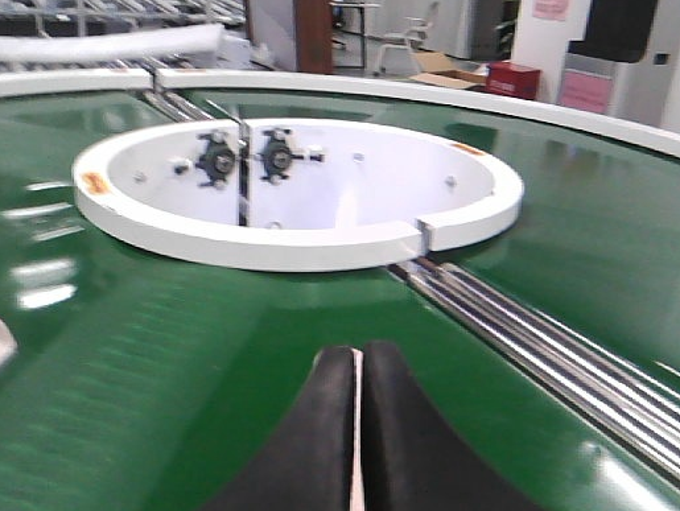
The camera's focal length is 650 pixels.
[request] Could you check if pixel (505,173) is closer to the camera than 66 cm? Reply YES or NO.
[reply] NO
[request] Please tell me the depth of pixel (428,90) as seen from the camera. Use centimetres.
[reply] Close to 172.1 cm.
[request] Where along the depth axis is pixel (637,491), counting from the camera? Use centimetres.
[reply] It's about 45.0 cm away.
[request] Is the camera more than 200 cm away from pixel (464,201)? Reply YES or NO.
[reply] NO
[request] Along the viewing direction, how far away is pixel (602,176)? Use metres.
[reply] 1.166 m, roughly.
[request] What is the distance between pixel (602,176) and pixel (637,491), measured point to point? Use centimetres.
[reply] Close to 82.3 cm.
